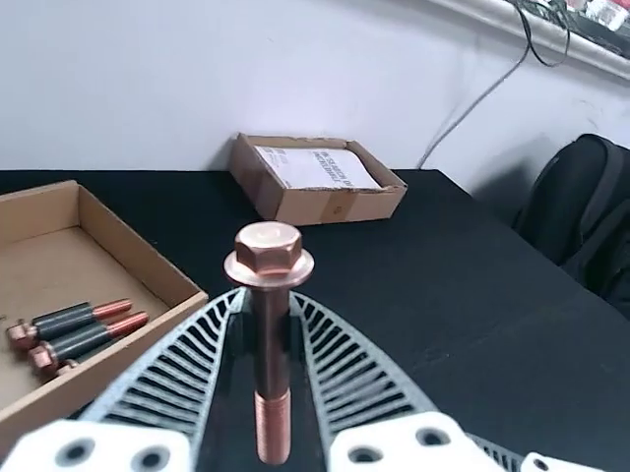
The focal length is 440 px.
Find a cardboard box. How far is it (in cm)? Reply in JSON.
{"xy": [298, 206], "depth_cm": 53.5}
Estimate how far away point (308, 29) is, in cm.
56.4
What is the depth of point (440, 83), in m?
0.74
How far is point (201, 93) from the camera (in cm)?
54.2
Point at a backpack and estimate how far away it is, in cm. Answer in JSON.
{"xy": [574, 218], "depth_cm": 96.9}
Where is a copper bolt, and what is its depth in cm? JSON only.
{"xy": [270, 263], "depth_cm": 10.9}
